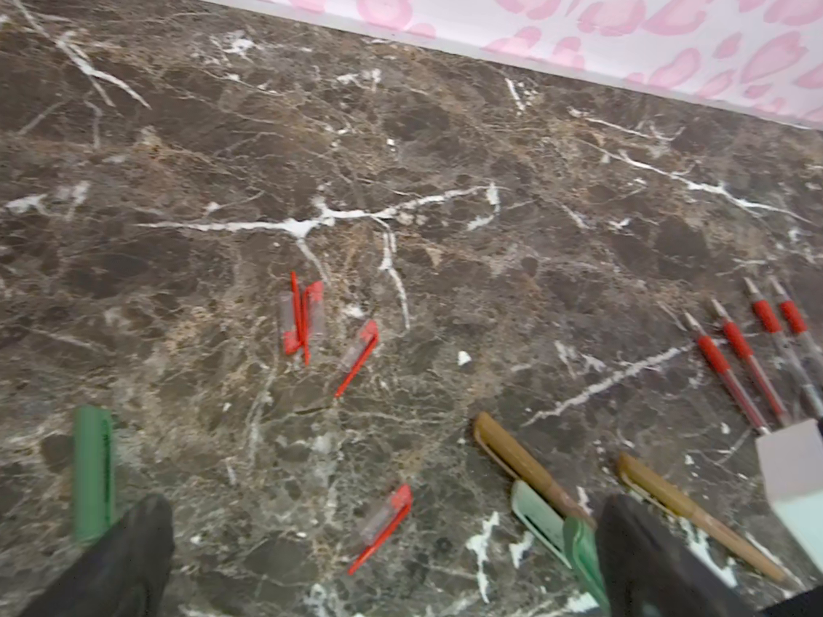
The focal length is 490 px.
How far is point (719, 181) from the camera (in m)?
0.544
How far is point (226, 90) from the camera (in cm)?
37.6
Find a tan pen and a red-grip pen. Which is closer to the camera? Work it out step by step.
Tan pen: at (637, 474), depth ≈ 33.1 cm
Red-grip pen: at (720, 365), depth ≈ 40.8 cm
Compare the depths: 33.1 < 40.8
Closer to the camera: tan pen
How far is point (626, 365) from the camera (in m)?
0.385
